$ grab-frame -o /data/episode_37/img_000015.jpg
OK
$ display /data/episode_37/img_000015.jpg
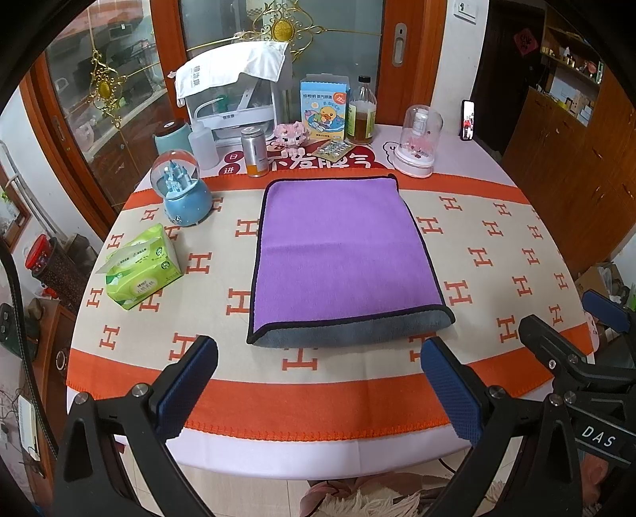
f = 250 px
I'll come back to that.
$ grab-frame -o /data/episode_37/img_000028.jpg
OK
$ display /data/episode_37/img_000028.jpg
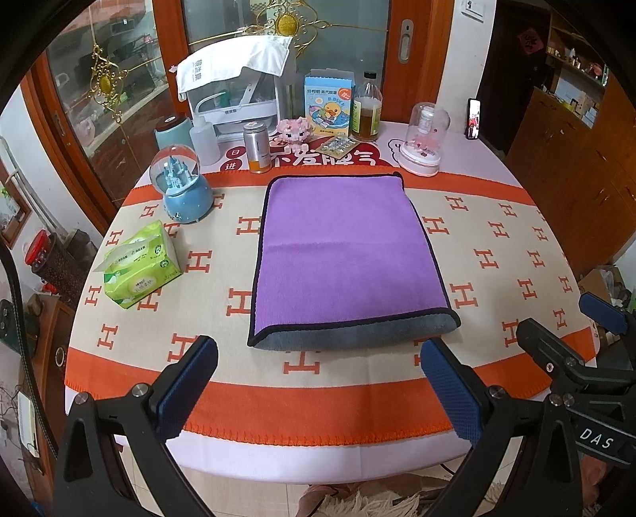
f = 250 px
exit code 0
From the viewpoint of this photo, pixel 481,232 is 0.420m away.
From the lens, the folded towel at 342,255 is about 0.382m away.
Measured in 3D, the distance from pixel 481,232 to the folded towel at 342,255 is 0.310m.
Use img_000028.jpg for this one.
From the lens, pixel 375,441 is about 0.240m away.
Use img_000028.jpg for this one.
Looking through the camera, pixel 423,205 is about 0.456m away.
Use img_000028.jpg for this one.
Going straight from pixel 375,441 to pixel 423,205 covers 0.431m.
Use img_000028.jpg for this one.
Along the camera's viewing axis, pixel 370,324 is 0.308m out.
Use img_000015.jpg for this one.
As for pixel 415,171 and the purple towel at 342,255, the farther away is pixel 415,171.
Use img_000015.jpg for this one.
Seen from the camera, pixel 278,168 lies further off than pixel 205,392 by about 0.265m.
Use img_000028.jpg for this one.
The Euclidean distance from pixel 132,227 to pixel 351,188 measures 0.494m.
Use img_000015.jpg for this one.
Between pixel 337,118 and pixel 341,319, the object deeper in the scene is pixel 337,118.
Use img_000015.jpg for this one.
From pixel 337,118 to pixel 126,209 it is 0.616m.
